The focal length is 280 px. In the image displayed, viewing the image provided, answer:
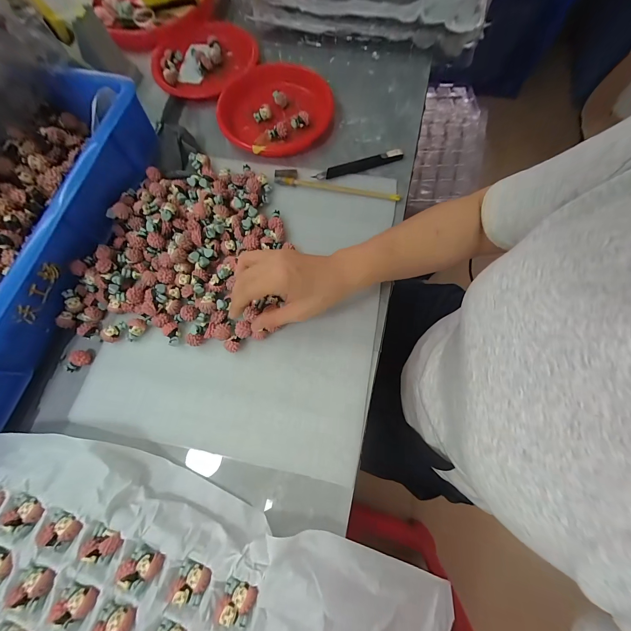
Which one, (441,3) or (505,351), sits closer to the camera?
(505,351)

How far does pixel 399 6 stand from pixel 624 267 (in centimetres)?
51.9

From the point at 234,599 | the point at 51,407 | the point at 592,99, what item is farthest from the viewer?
the point at 592,99

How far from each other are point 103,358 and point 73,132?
352 mm

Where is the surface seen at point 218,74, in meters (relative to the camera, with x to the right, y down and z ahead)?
(-0.176, -0.438, 0.505)

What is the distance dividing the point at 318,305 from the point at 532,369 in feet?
0.590

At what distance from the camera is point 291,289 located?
259mm

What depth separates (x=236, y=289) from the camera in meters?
0.274

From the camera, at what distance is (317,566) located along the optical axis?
0.260 meters

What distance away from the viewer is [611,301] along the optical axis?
16.9cm

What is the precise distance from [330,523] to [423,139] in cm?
92.9

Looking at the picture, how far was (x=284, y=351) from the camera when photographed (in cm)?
33.9

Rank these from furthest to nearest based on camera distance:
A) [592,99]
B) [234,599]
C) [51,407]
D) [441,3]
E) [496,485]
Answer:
[592,99]
[441,3]
[51,407]
[234,599]
[496,485]

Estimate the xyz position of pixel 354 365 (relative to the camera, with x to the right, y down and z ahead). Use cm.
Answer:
(4.6, 6.0, 33.0)

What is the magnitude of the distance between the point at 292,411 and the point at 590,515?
0.243 m

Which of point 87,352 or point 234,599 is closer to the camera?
point 234,599

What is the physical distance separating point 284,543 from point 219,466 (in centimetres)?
10.2

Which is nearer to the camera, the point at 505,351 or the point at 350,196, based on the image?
the point at 505,351

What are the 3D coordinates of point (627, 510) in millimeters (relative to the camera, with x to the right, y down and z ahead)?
(160, 101, 143)

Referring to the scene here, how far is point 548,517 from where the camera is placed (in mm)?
174

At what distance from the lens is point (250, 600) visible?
249mm

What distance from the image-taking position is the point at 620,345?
15.8cm

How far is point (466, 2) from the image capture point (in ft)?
1.348
